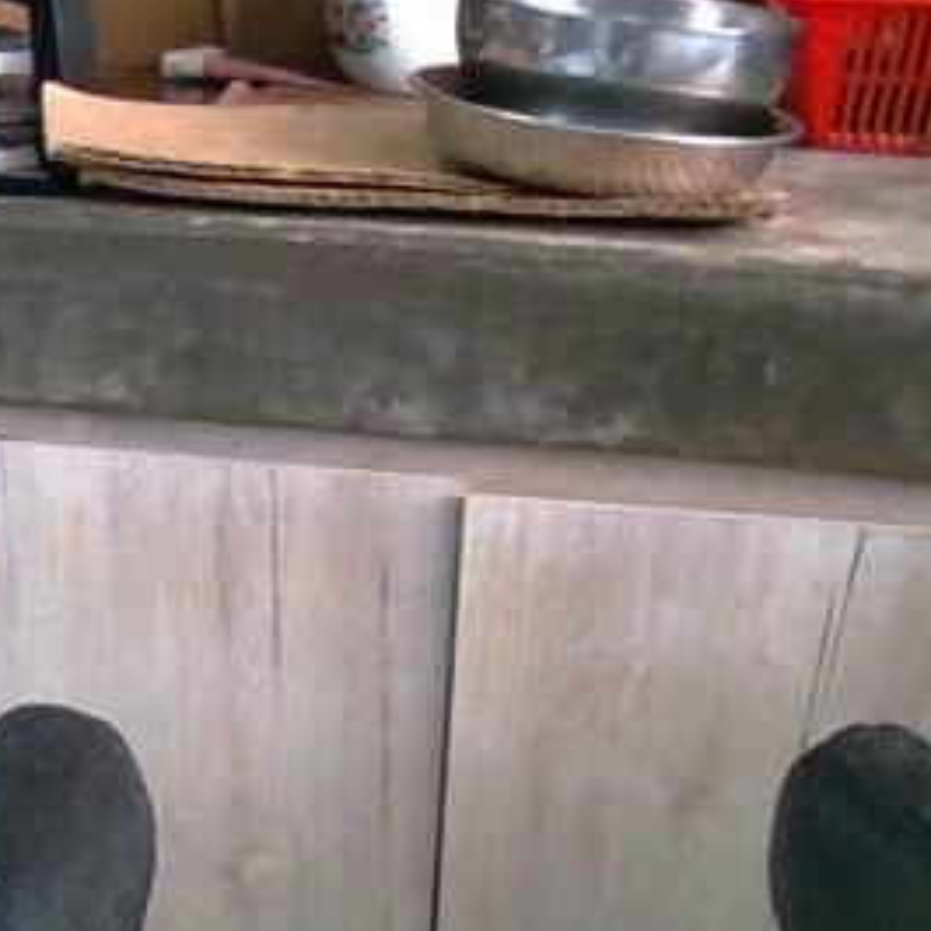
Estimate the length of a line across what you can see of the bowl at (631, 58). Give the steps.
Physical size ~ 13.1 cm
Opposite edges: (459, 38), (786, 76)
Size in the image = sqrt((786 - 459)**2 + (76 - 38)**2) = 329 px
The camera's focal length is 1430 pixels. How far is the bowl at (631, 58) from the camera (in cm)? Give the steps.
Distance from the camera = focal length * physical size / size in the image = 1430 * 13.1 / 329 = 56.9 cm
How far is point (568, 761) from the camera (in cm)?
59.0
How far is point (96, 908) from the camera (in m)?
0.082
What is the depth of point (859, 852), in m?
0.092
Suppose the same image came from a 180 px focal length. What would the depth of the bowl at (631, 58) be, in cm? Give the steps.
Distance from the camera = focal length * physical size / size in the image = 180 * 13.1 / 329 = 7.2 cm
